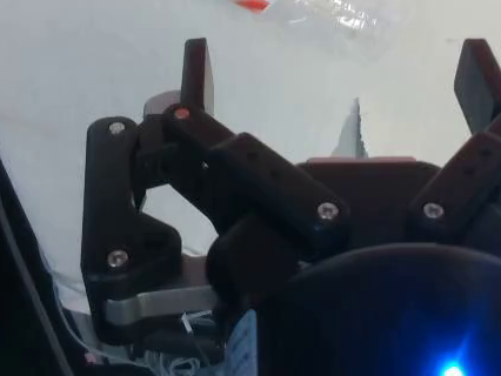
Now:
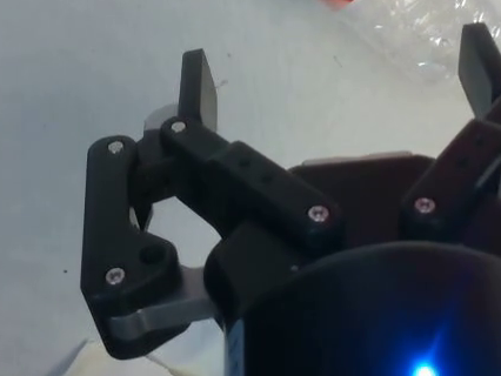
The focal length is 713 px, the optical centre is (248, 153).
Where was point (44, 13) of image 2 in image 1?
[80, 31]
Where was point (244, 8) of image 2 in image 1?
[208, 12]
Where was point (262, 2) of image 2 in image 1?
[220, 6]
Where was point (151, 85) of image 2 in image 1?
[158, 67]
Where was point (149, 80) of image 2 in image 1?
[156, 64]
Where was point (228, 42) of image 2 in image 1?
[203, 34]
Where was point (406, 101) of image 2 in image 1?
[333, 57]
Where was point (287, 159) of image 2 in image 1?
[260, 105]
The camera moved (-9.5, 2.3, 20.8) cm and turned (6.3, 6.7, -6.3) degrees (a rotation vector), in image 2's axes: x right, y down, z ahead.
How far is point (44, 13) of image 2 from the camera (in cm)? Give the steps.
Match in image 1: (80, 31)
Lens distortion: small
Without the rotation = (80, 31) rotated by (-6.3, -6.7, 6.3) degrees = (3, 85)
Parallax in y = 85 − 13 = 72 px
Pixels from centre = 85 − 153 = -68 px
Depth = (focal length × move down − pixels from centre × move ahead) ÷ parallax = (713 × 2.3 − (-68) × 20.8) ÷ 72 = (1639.9 − (-1414.4)) ÷ 72 = 3054.3 ÷ 72 = 42.4 cm
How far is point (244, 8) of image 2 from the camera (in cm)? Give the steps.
Match in image 1: (208, 12)
Lens distortion: small
Without the rotation = (208, 12) rotated by (-6.3, -6.7, 6.3) degrees = (136, 83)
Parallax in x = 136 − 244 = -108 px
Pixels from centre = 136 − 248 = -112 px
Depth = (focal length × move right − pixels from centre × move ahead) ÷ parallax = (713 × (-9.5) − (-112) × 20.8) ÷ (-108) = (-6773.5 − (-2329.6)) ÷ (-108) = -4443.9 ÷ (-108) = 41.1 cm
